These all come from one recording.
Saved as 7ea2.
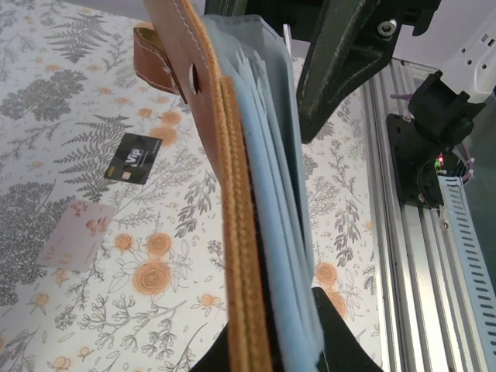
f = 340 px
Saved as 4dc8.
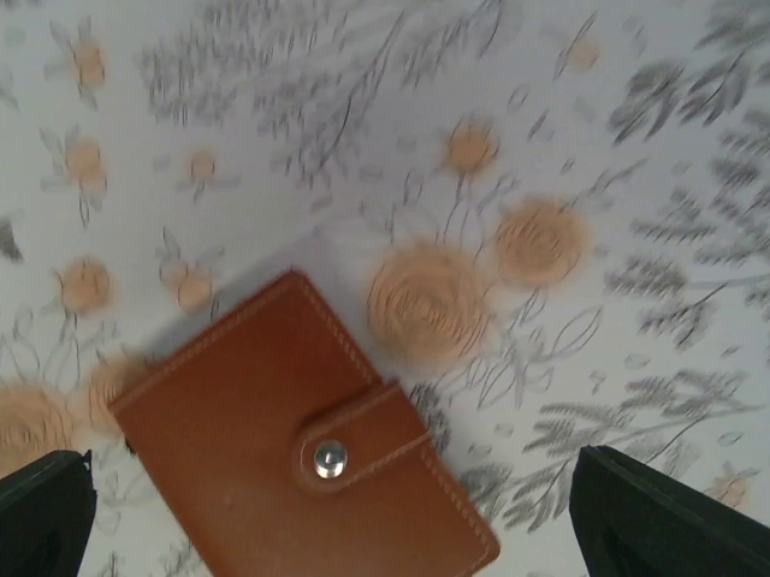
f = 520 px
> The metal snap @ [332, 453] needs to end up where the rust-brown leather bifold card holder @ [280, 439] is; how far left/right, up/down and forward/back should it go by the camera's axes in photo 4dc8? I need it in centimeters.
1.6 centimeters left, 0.3 centimeters up and 0.4 centimeters forward
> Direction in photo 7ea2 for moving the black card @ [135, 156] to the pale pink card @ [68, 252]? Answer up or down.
down
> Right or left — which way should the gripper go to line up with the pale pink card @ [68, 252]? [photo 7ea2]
left
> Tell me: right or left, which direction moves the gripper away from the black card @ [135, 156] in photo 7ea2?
right
